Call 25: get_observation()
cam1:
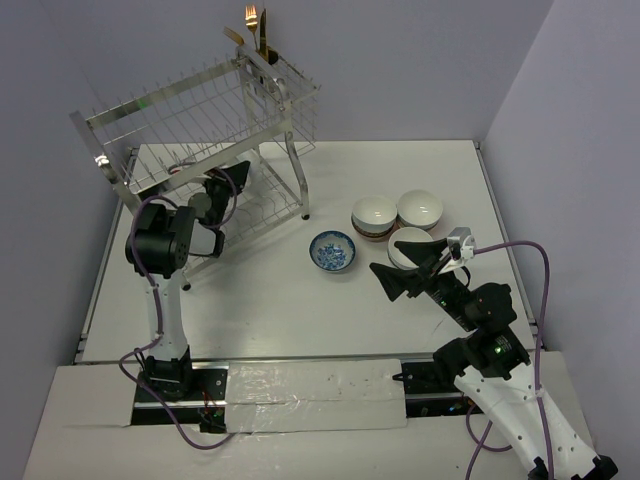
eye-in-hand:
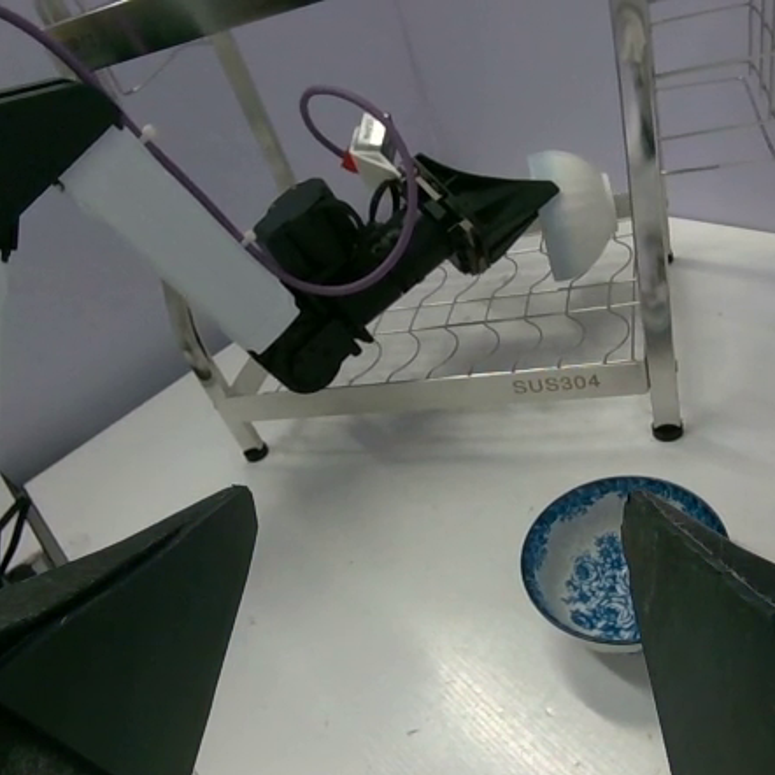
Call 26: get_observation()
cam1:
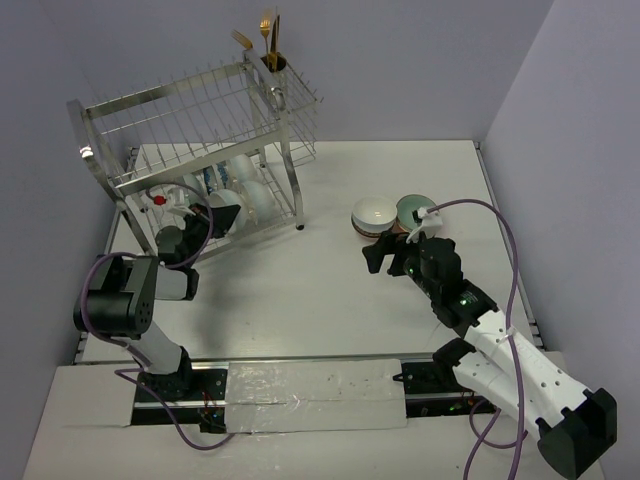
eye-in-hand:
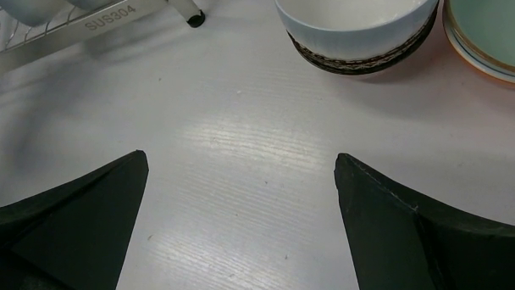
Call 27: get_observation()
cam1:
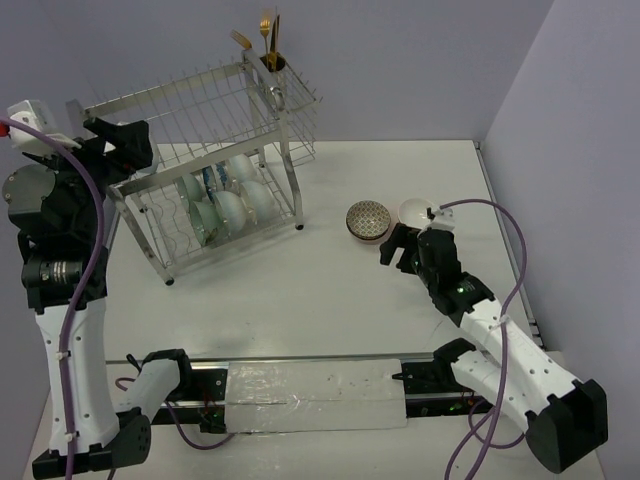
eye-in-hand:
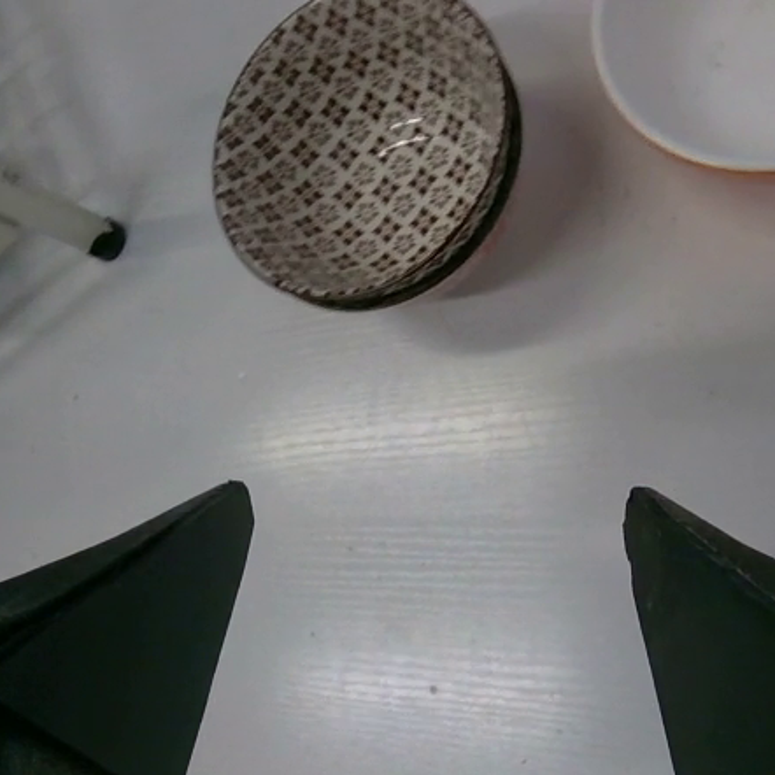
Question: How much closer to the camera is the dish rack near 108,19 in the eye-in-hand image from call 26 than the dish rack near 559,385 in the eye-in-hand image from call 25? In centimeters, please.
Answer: 13.8 cm

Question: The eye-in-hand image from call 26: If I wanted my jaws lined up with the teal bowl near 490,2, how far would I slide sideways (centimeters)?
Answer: 20.4 cm right

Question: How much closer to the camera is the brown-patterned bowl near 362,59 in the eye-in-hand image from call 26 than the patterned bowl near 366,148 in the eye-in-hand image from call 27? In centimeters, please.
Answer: 5.3 cm

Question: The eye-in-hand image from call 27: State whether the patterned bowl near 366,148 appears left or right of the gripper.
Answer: Left

